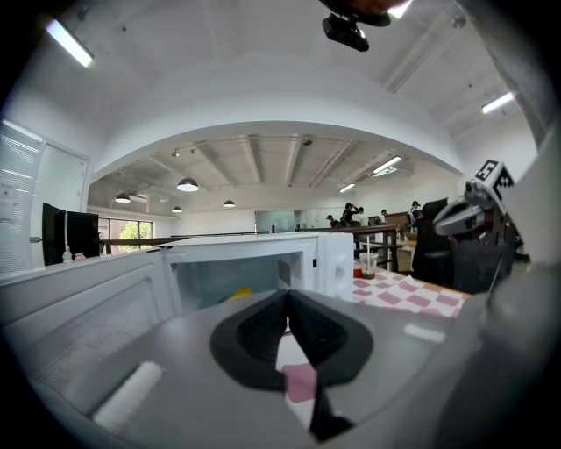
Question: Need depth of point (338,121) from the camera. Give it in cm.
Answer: 117.3 centimetres

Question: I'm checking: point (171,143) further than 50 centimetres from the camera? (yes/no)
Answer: yes

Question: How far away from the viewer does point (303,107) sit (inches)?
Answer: 44.9 inches

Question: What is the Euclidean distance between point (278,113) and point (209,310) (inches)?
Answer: 62.9 inches

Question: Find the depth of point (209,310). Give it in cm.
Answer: 6.4 centimetres

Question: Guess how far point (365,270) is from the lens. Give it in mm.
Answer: 568 millimetres

